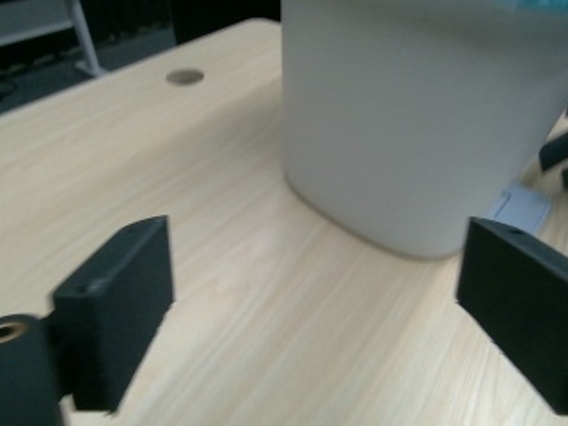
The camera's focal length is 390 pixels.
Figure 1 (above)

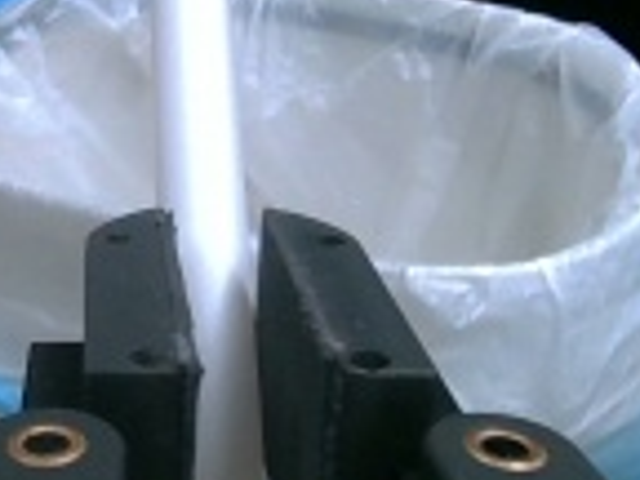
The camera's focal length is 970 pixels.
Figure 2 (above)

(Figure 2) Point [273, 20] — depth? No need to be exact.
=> approx. 35 centimeters
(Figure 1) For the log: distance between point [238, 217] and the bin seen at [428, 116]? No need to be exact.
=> approx. 17 centimeters
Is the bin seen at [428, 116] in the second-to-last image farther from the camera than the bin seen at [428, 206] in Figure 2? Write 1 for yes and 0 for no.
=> 0
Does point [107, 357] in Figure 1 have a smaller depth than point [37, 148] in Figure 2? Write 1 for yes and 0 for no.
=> 1
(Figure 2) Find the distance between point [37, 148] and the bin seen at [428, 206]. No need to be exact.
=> approx. 13 centimeters
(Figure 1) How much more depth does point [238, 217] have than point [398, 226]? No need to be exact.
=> approx. 4 centimeters
